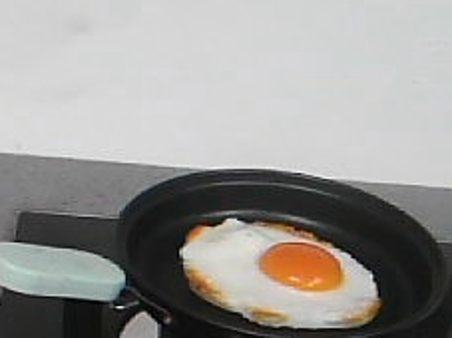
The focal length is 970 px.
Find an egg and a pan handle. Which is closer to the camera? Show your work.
Egg: at (271, 273), depth ≈ 48.4 cm
Pan handle: at (28, 269), depth ≈ 38.9 cm
Compare the depths: 38.9 < 48.4
Closer to the camera: pan handle
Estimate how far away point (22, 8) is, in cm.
68.8
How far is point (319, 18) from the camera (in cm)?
69.4
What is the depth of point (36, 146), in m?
0.747
